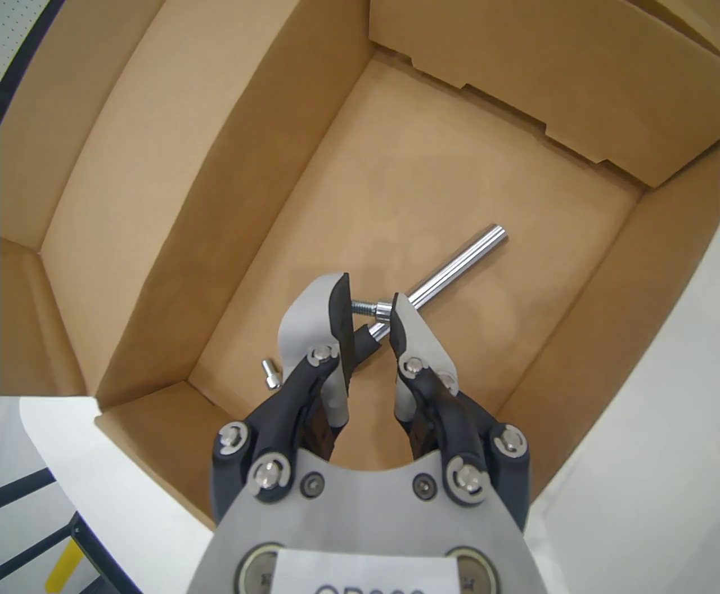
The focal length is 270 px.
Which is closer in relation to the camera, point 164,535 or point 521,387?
point 521,387

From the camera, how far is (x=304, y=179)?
200 millimetres

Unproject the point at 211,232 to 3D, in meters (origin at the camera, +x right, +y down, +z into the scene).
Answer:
(-0.088, -0.040, 0.163)

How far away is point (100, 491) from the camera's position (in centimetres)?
23.3

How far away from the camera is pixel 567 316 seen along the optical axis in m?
0.165

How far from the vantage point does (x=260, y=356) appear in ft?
0.677

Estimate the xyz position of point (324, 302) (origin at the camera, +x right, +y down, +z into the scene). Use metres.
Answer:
(-0.012, 0.002, 0.112)

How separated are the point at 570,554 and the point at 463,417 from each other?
0.649 feet

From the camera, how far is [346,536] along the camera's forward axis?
53 millimetres

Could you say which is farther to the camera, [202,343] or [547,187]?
[202,343]

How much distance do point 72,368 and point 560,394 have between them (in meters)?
0.288

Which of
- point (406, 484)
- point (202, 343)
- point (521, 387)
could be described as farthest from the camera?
point (202, 343)

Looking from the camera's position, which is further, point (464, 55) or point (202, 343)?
point (202, 343)

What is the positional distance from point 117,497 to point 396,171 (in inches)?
14.74

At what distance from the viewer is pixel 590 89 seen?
124 mm

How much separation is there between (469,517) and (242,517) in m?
0.049

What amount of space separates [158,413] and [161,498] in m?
0.107

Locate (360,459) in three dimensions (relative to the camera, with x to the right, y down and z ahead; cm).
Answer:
(0.4, 11.7, 19.1)

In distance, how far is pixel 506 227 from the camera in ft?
0.574

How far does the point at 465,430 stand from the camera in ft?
0.230

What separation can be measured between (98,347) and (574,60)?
1.005 feet

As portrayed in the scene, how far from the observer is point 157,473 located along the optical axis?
147 mm

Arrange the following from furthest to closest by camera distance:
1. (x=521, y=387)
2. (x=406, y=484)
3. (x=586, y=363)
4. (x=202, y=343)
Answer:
1. (x=202, y=343)
2. (x=521, y=387)
3. (x=586, y=363)
4. (x=406, y=484)
